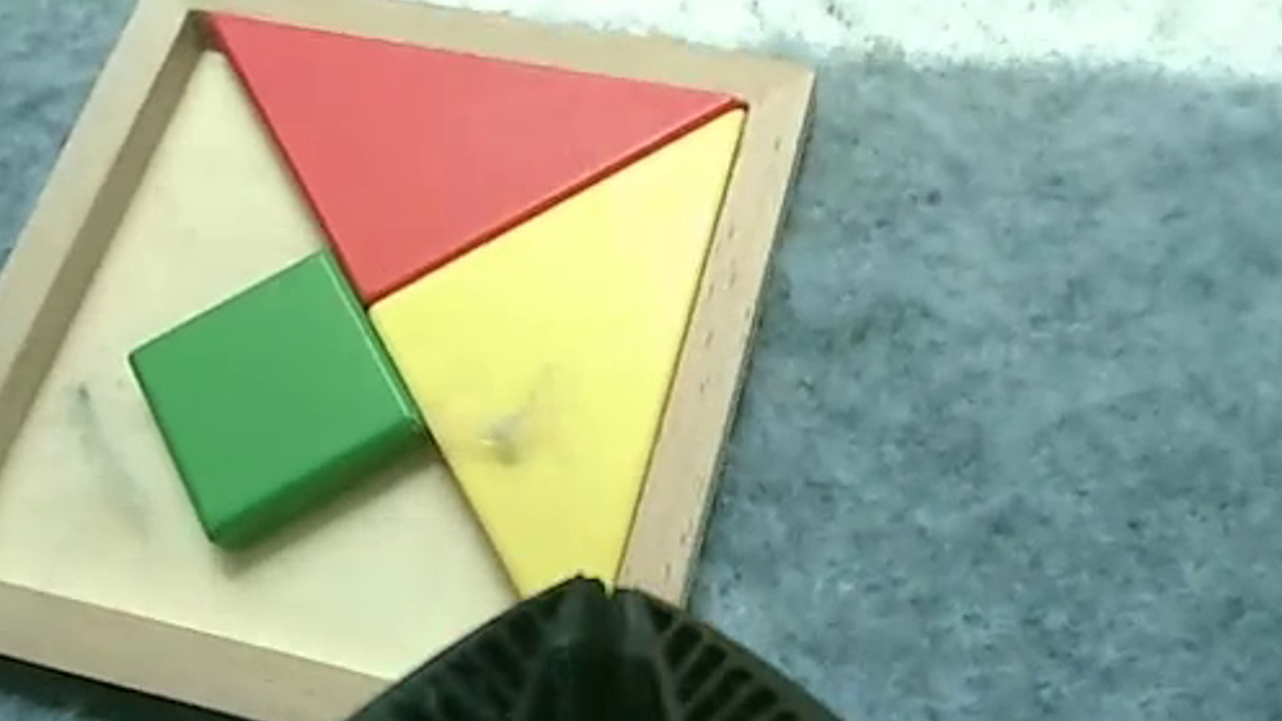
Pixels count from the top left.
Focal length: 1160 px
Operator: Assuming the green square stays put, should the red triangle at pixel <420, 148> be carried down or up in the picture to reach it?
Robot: Down
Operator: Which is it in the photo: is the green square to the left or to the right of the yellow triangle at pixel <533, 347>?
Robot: Left
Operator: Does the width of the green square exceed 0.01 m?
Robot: Yes
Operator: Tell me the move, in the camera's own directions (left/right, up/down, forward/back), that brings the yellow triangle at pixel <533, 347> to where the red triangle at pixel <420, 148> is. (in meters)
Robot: 0.020 m to the left, 0.033 m up and 0.015 m forward
